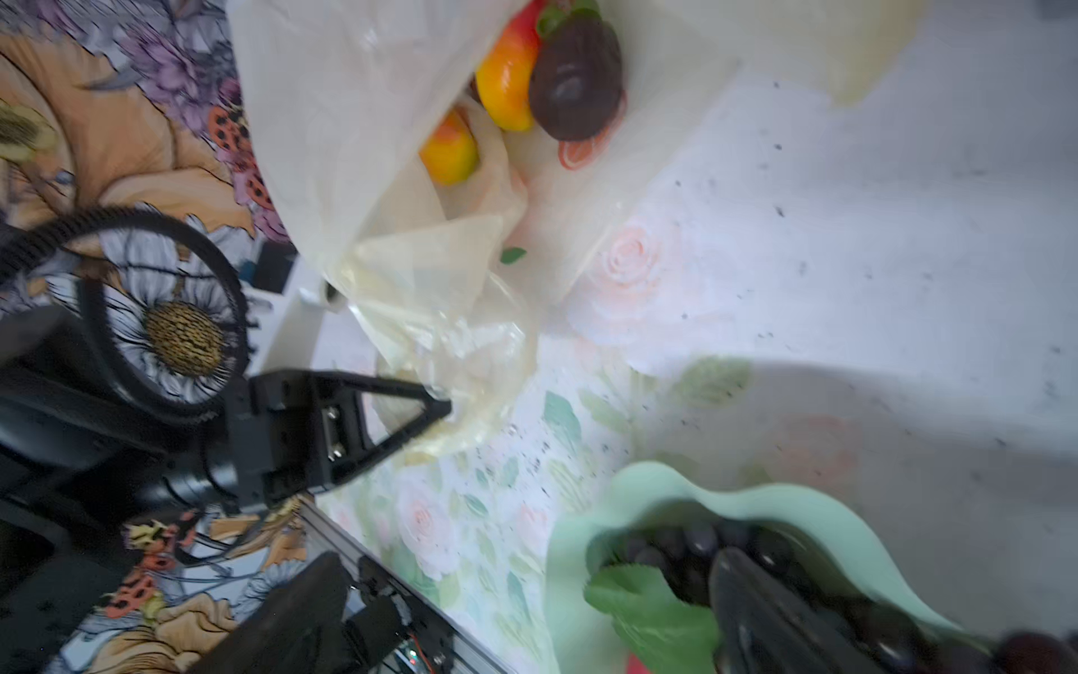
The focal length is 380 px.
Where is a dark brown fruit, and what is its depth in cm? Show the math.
Pixel: (574, 90)
Edges: (531, 76), (622, 76)
Apparent size = 622 - 531 = 91 px
Actual size ~ 5.4 cm
Distance from the camera = focal length * actual size / apparent size = 380 * 5.4 / 91 = 22.5 cm
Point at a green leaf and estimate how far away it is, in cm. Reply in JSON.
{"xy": [668, 630], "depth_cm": 20.4}
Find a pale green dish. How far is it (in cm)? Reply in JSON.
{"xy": [645, 490], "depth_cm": 21.8}
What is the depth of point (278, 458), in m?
0.19
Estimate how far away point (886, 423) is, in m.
0.19
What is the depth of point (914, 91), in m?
0.17
